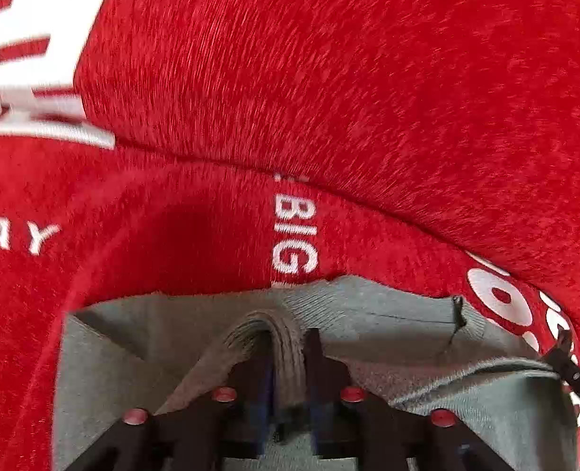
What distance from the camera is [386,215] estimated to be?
0.871 ft

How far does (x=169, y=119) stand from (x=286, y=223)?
121mm

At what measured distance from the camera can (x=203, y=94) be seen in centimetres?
17.1

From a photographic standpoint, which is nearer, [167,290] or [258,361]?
[258,361]

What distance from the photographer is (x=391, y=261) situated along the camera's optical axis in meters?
0.23

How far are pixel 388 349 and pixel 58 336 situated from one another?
8.51 inches

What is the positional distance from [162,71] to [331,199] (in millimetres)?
174

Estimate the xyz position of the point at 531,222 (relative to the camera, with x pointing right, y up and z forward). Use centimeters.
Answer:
(21.7, 1.8, 19.7)

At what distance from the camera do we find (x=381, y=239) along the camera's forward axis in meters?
0.25

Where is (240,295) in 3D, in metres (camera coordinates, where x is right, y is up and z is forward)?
(-0.028, -0.034, 0.164)

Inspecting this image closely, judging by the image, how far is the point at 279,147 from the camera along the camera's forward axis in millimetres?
207

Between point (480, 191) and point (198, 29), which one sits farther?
point (480, 191)

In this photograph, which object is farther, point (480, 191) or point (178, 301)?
point (480, 191)

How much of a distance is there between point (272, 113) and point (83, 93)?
0.489 feet

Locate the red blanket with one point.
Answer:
(335, 82)

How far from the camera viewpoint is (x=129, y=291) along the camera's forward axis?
16.2 cm

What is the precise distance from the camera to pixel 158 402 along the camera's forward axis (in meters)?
0.11

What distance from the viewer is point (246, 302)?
16.2 cm
